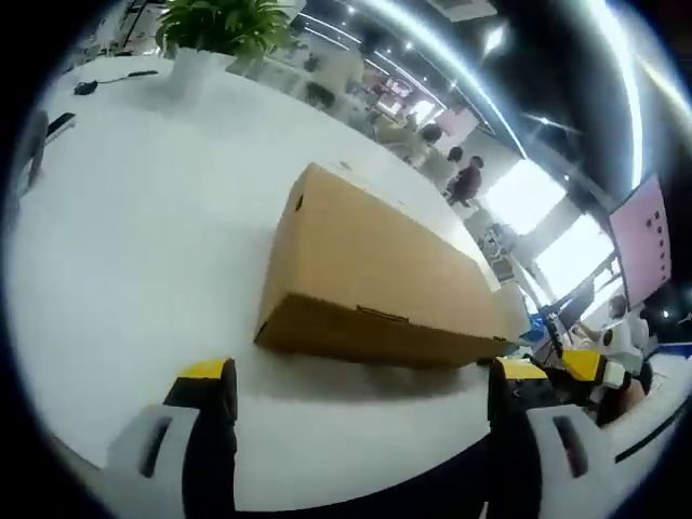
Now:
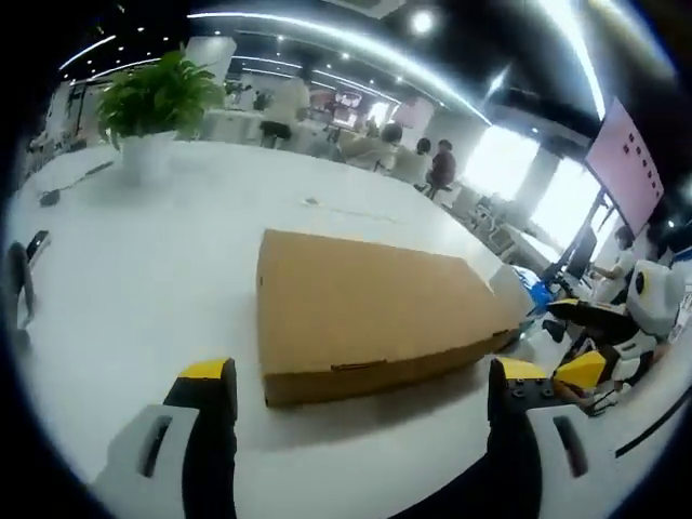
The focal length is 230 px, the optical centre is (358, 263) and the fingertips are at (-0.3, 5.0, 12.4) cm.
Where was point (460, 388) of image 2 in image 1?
[450, 384]
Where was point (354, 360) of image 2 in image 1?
[376, 307]
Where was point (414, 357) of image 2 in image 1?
[431, 327]
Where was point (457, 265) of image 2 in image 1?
[471, 265]
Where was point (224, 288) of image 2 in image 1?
[242, 216]
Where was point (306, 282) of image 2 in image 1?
[343, 221]
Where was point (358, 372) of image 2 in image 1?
[377, 324]
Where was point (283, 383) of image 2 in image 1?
[296, 314]
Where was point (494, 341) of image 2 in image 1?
[490, 345]
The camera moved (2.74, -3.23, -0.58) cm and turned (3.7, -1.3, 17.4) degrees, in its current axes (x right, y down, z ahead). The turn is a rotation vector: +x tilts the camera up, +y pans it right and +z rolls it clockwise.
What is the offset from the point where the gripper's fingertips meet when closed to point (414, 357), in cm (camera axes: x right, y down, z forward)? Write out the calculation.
Match in image 1: (431, 327)
Lens distortion: small
Corrected for the turn = (431, 327) rotated by (-3.7, 1.3, -17.4) degrees = (457, 317)
Shift in x = 457 - 414 = 43 px
Pixels from centre = 457 - 358 = 99 px
Depth = (focal length * move right - pixels from centre * move ahead) / shift = (230 * 2.74 - 99 * (-0.58)) / 43 = (630.2 - (-57.42)) / 43 = 687.62 / 43 = 16.0 cm
Right of the camera ~ 4.3 cm
Down from the camera ~ 7.1 cm
From the fingertips = (right, down, depth) - fingertips = (4.3, 7.1, 16.0) - (-0.3, 5.0, 12.4) = (4.6, 2.1, 3.6) cm
Is that point where the fingertips would close? no
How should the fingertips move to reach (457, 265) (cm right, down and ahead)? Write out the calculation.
Match in image 1: (471, 265)
Lens distortion: too large to triangulate
Estimated depth ~ 31.8 cm
Right of the camera ~ 14.8 cm
Down from the camera ~ 0.3 cm
From the fingertips = (right, down, depth) - fingertips = (14.8, 0.3, 31.8) - (-0.3, 5.0, 12.4) = (15.1, -4.7, 19.4) cm
Is that point where the fingertips would close? no
